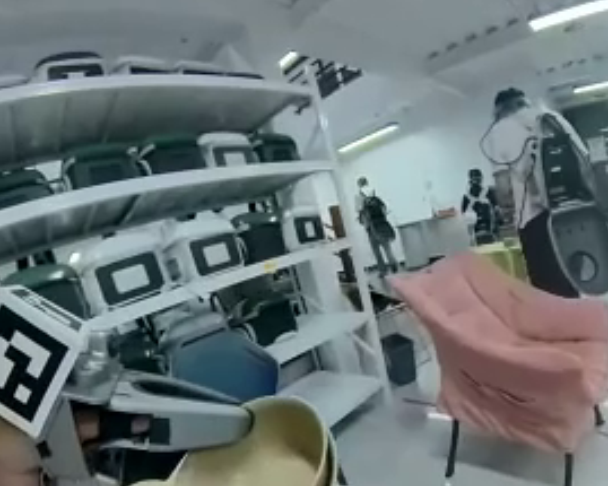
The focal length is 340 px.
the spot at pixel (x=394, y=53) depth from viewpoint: 3.55 meters
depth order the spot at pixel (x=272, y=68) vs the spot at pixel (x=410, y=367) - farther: The spot at pixel (x=272, y=68)
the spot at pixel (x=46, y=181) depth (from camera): 1.26 meters
